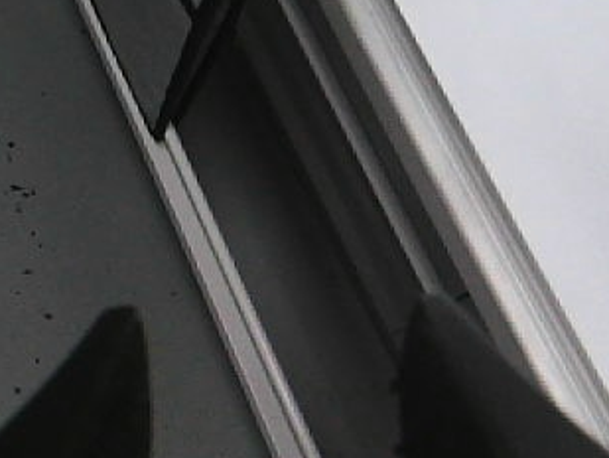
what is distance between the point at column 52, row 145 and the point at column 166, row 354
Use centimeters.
28.4 cm or so.
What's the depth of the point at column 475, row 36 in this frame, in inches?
Looks like 13.2 in.
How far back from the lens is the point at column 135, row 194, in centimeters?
116.6 cm from the camera.
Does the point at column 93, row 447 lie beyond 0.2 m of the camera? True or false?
False
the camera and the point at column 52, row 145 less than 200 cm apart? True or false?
True
